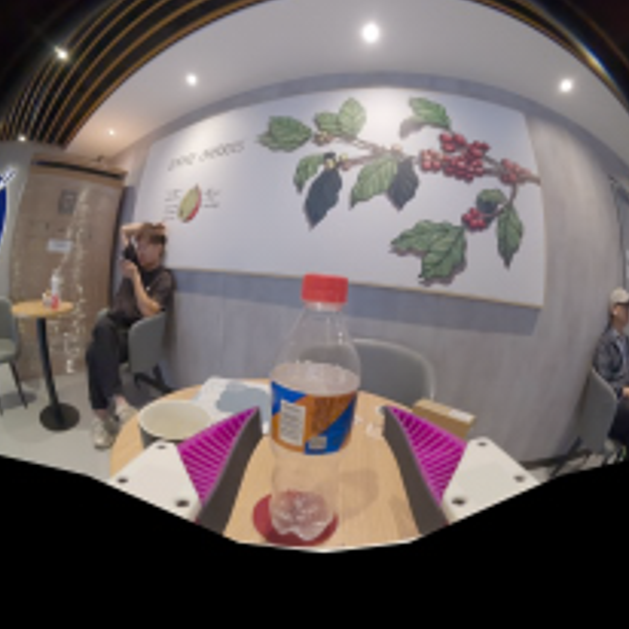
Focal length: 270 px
<question>dist the surface at (538, 206) to the surface at (258, 395)? Use centimetres. Number only.</question>
<answer>155.9</answer>
<question>Which object lies further away from the lens, the surface at (258, 395) or the surface at (303, 496)?</question>
<answer>surface at (258, 395)</answer>
<question>Determine whether the surface at (538, 248) is located at a distance greater than 50 cm from the camera.</question>
<answer>Yes.</answer>
<question>How far into the scene is the surface at (419, 236), counting from the camera? Use centimetres. Number only.</question>
<answer>118.1</answer>
<question>Taking the surface at (538, 206) as the closer one, how much farther is the surface at (203, 230)? Use centimetres. Number only.</question>
<answer>66.2</answer>
<question>From the camera, how far is the surface at (120, 190)? Use centimetres. Number only.</question>
<answer>198.6</answer>
<question>Please estimate how far the surface at (120, 190) lies from the surface at (303, 496). Use centimetres. Number only.</question>
<answer>307.5</answer>
